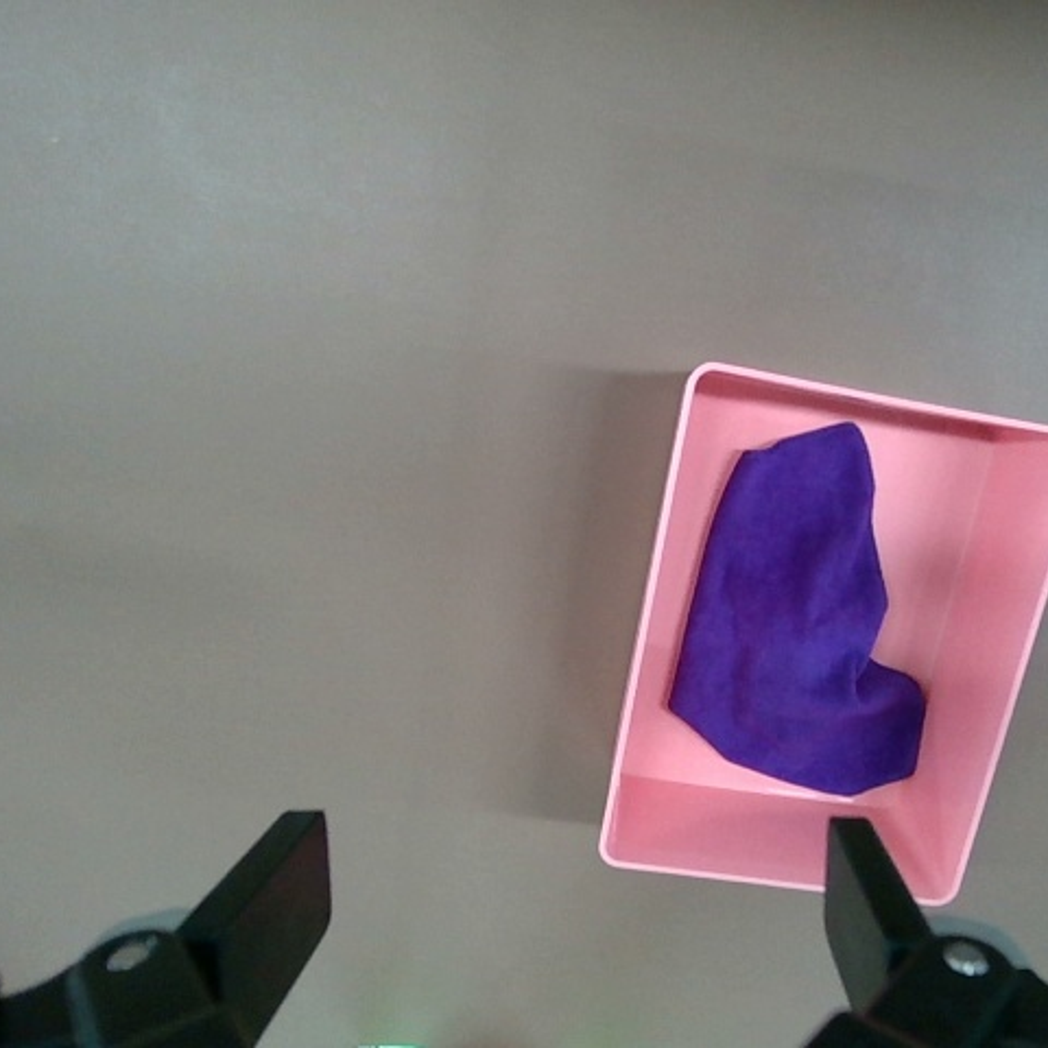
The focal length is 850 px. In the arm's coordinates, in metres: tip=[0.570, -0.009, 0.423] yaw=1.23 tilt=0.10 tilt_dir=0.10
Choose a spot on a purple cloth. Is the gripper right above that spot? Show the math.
Purple cloth: pixel (780, 686)
Spot straight below the gripper: (594, 489)
Error right in the image ≈ 0.127 m
Error up in the image ≈ -0.136 m
Image right, in the arm's axes = (cos(yaw), sin(yaw)) = (cos(1.23), sin(1.23)) = (0.334, 0.942)
Image up, in the arm's axes = (-sin(yaw), cos(yaw)) = (-0.942, 0.334)
Move = error right * image right + error up * image up = 0.127 * (0.334, 0.942) + (-0.136) * (-0.942, 0.334) = (0.171, 0.074) m
Target = tip + move = (0.570, -0.009) + (0.171, 0.074) = (0.741, 0.065) m
Distance to move = sqrt(0.171^2 + 0.074^2) = 0.186 m
Lined up (within 0.02 m)? 0.186 >= 0.02, so no
